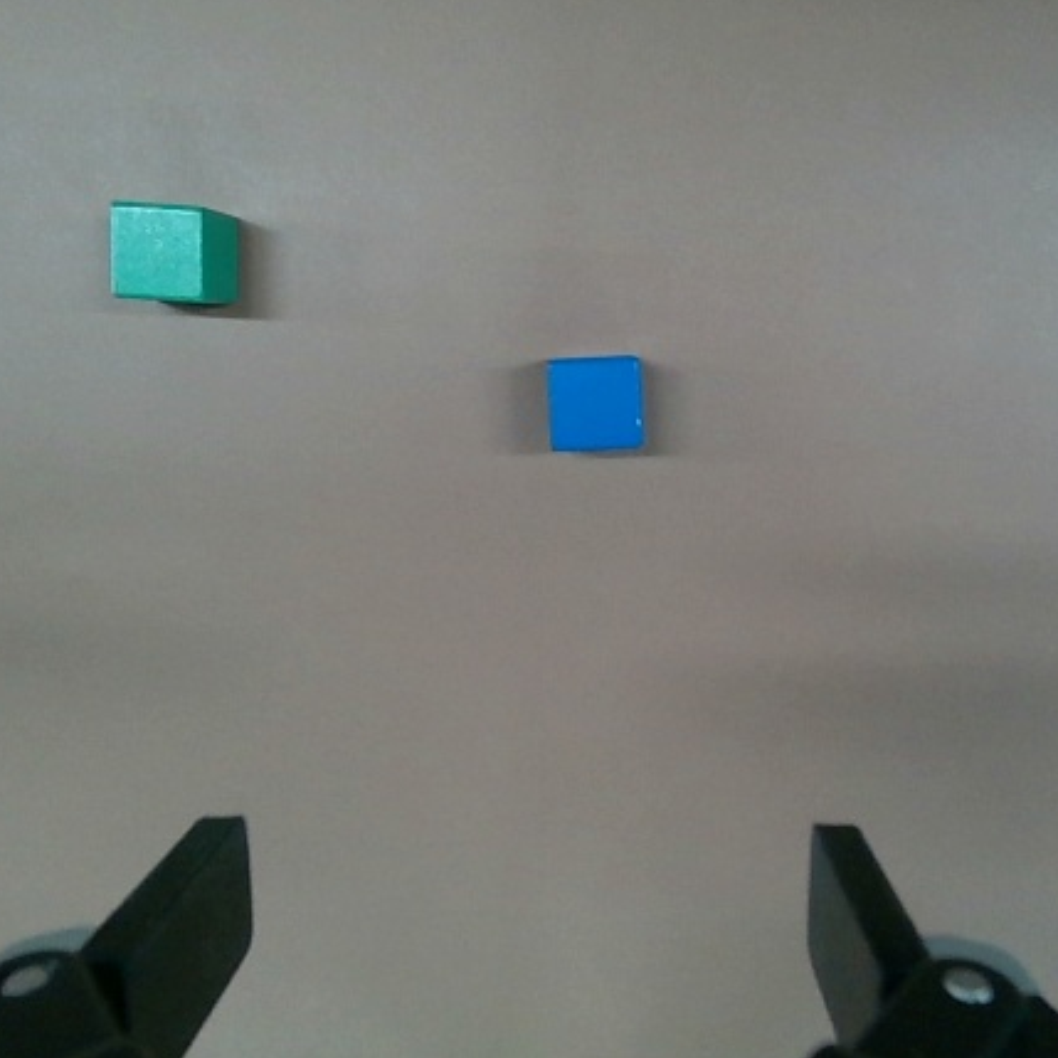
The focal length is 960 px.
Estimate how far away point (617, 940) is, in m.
0.623
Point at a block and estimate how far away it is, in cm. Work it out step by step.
Position in the image: (171, 250)
Opposite edges: (111, 248), (239, 259)
Size in pixels = √((239 − 111)² + (259 − 248)²) = 128 px
Real size ≈ 6.5 cm
Distance = focal length × real size / size in pixels = 960 × 6.5 / 128 = 48.8 cm
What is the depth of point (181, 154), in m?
0.538
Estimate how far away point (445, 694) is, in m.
0.594
